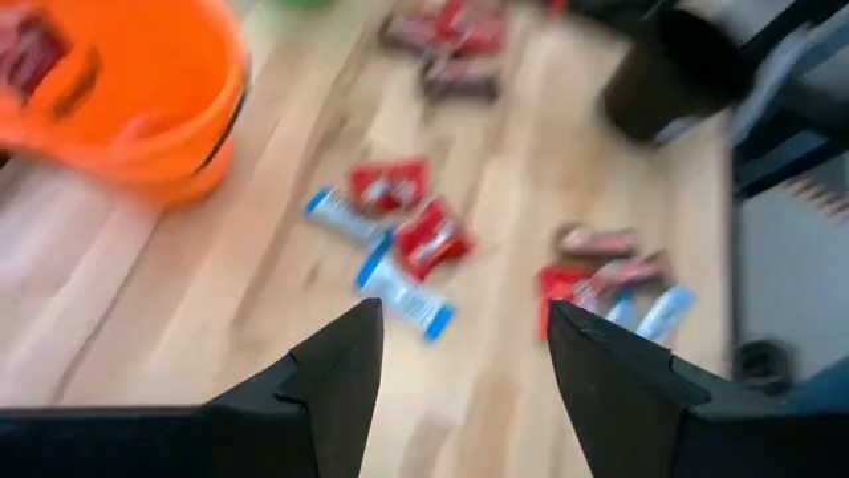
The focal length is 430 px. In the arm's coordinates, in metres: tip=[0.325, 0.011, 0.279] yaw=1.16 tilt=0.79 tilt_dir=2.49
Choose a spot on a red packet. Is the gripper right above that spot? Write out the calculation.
Red packet: at (431, 238)
Going straight down, the gripper lands at: (363, 396)
Offset right in the image ≈ 0.055 m
Offset up in the image ≈ 0.144 m
Image right, in the arm's axes = (cos(yaw), sin(yaw)) = (cos(1.16), sin(1.16)) = (0.399, 0.917)
Image up, in the arm's axes = (-sin(yaw), cos(yaw)) = (-0.917, 0.399)
Move = offset right · image right + offset up · image up = 0.055 · (0.399, 0.917) + 0.144 · (-0.917, 0.399) = (-0.110, 0.108) m
Goal = tip + move = (0.325, 0.011) + (-0.110, 0.108) = (0.215, 0.119) m
Length of the move = √((-0.110)² + 0.108²) = 0.154 m
Lined up (within 0.02 m)? 0.154 ≥ 0.02, so no
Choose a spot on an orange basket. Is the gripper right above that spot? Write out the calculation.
Orange basket: at (125, 68)
Going straight down, the gripper lands at: (363, 396)
Offset right in the image ≈ -0.224 m
Offset up in the image ≈ 0.256 m
Image right, in the arm's axes = (cos(yaw), sin(yaw)) = (cos(1.16), sin(1.16)) = (0.399, 0.917)
Image up, in the arm's axes = (-sin(yaw), cos(yaw)) = (-0.917, 0.399)
Move = offset right · image right + offset up · image up = -0.224 · (0.399, 0.917) + 0.256 · (-0.917, 0.399) = (-0.324, -0.103) m
Goal = tip + move = (0.325, 0.011) + (-0.324, -0.103) = (0.001, -0.092) m
Length of the move = √((-0.324)² + (-0.103)²) = 0.340 m
Lined up (within 0.02 m)? 0.340 ≥ 0.02, so no
